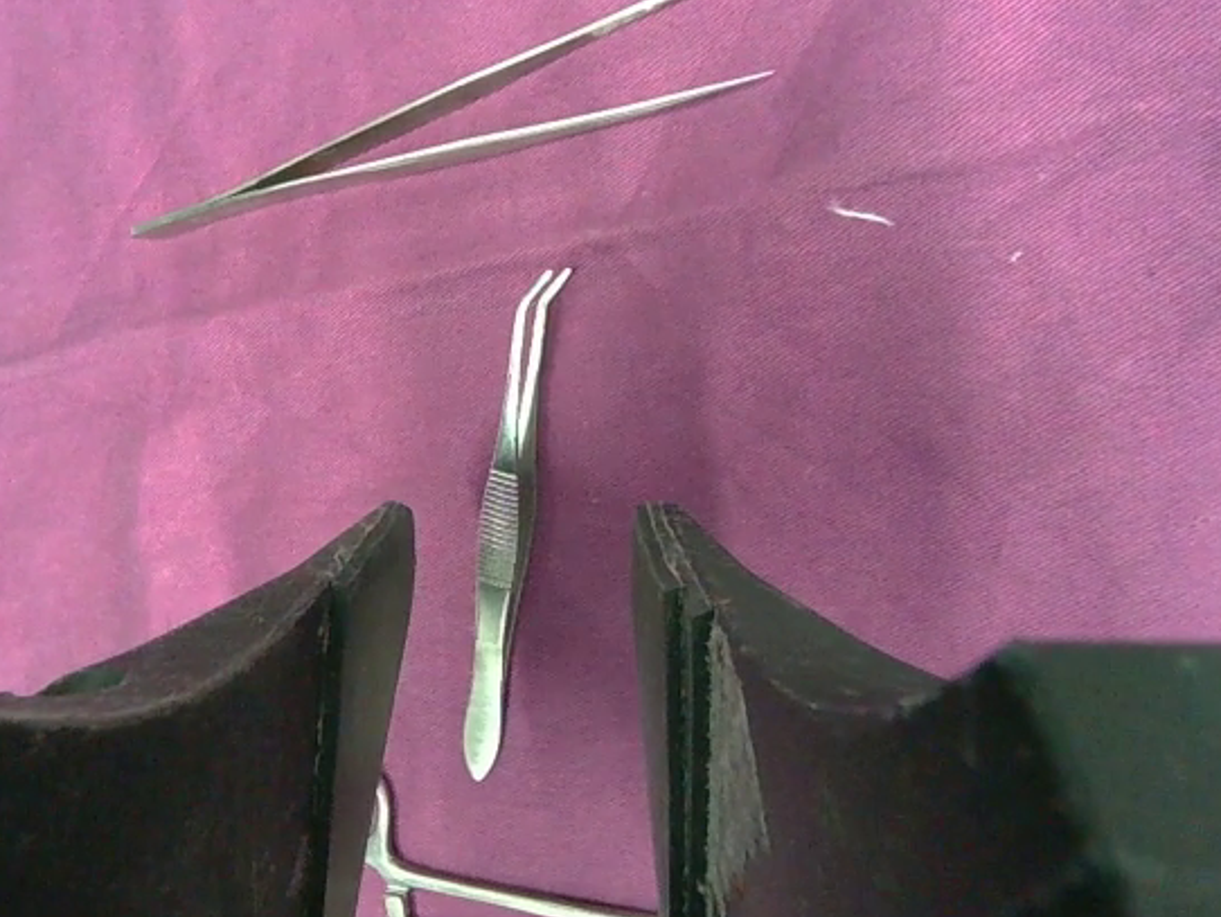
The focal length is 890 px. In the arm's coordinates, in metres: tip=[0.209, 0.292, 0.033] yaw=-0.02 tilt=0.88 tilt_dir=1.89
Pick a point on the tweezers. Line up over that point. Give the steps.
Tweezers: pixel (507, 505)
Going straight down, the gripper lands at: (552, 504)
Error right in the picture: about -0.008 m
Error up in the picture: about 0.000 m
Picture right, in the arm's axes = (cos(yaw), sin(yaw)) = (cos(-0.02), sin(-0.02)) = (1.000, -0.020)
Picture up, in the arm's axes = (-sin(yaw), cos(yaw)) = (0.020, 1.000)
Move = error right * picture right + error up * picture up = -0.008 * (1.000, -0.020) + 0.000 * (0.020, 1.000) = (-0.008, 0.000) m
Goal = tip + move = (0.209, 0.292) + (-0.008, 0.000) = (0.201, 0.292) m
Length of the move = sqrt((-0.008)^2 + 0.000^2) = 0.008 m
Lined up before the move (within 0.02 m)? 0.008 < 0.02, so yes
